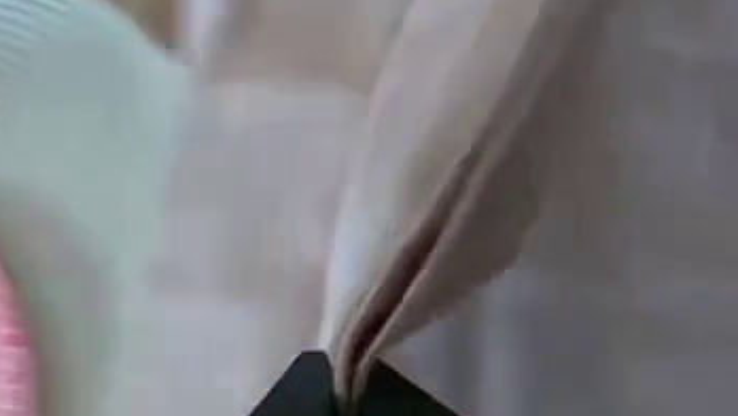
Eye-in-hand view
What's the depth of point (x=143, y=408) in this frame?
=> 0.243 metres.
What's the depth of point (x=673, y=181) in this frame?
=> 0.229 metres.
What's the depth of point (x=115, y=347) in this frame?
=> 0.250 metres.
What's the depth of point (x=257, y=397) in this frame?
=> 0.239 metres.
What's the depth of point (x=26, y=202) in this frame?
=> 0.269 metres.
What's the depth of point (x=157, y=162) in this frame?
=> 0.263 metres.
